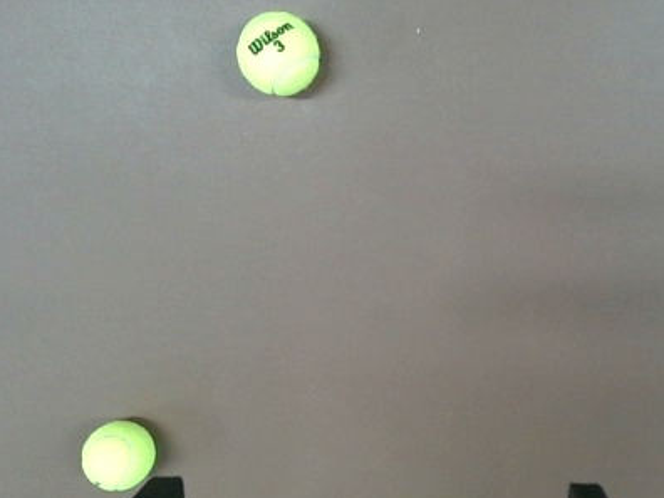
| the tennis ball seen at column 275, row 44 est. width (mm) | 67 |
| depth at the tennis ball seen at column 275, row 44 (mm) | 525 |
